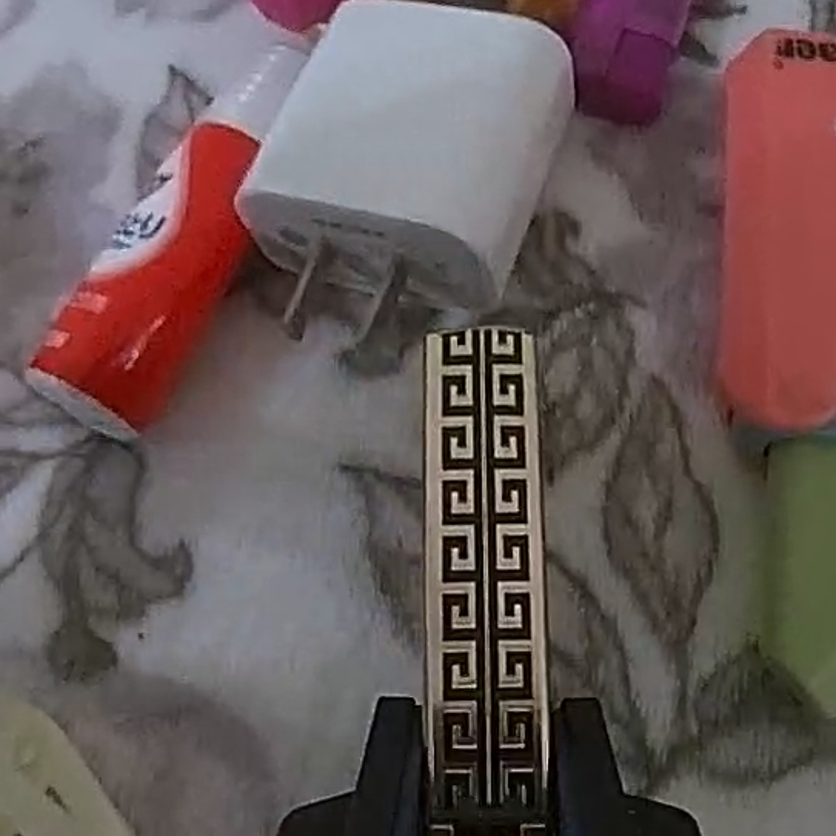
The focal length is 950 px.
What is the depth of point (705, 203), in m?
0.15
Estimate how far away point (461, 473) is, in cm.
12.0
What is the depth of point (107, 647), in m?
0.14
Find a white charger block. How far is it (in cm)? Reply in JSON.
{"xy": [411, 145], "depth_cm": 13.1}
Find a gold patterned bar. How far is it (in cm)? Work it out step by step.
Position in the image: (488, 736)
Endpoints: (427, 638), (544, 638)
Apparent size = 544 - 427 = 117 px
Real size ≈ 1.4 cm
Depth = focal length × real size / apparent size = 950 × 1.4 / 117 = 11.4 cm
